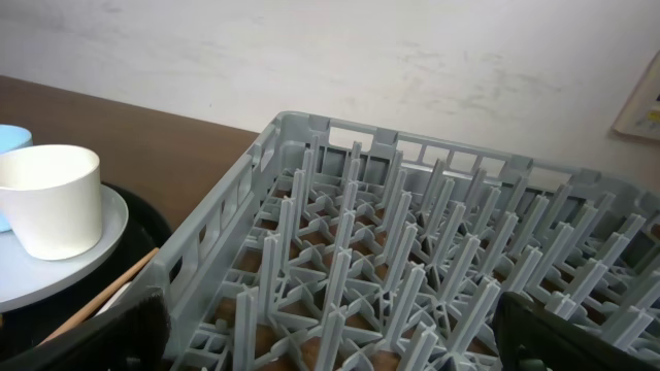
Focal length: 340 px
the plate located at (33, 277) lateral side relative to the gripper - Left
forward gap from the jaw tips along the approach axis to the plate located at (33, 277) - 148 millimetres
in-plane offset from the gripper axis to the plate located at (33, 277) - Left by 249 millimetres / down by 116 millimetres
